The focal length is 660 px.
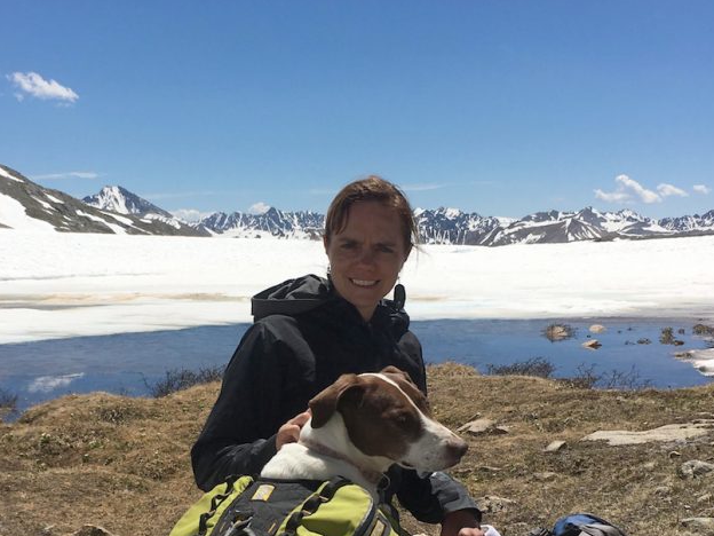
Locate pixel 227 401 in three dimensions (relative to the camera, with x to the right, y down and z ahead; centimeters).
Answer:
(-58, 59, 290)

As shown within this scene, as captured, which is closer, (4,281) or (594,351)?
(594,351)

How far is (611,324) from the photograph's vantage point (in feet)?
83.4

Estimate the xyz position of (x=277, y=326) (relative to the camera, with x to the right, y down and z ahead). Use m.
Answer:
(-0.37, 0.27, 3.01)

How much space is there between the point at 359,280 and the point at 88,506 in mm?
7199

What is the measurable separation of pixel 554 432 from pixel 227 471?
29.5ft

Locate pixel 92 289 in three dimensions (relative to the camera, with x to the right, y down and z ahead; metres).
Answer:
(-14.08, 1.14, 33.83)

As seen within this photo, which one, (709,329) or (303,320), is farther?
(709,329)

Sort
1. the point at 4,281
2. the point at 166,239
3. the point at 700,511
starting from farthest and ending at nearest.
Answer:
the point at 166,239 → the point at 4,281 → the point at 700,511

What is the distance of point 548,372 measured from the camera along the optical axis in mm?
17311

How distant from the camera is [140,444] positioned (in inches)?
439

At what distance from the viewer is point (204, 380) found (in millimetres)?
16184

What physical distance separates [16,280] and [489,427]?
3327 cm

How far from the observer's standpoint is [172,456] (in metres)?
10.8

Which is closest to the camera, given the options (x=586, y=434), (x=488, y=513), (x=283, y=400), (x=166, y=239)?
(x=283, y=400)

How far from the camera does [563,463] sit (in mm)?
8868

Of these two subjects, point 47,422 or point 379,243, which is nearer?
point 379,243

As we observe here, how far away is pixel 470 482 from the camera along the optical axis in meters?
8.72

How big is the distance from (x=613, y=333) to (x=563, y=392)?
11333mm

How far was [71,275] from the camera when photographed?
4019 cm

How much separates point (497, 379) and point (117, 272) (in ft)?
112

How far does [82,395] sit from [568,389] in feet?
32.1

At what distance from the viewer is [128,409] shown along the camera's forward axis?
41.3ft
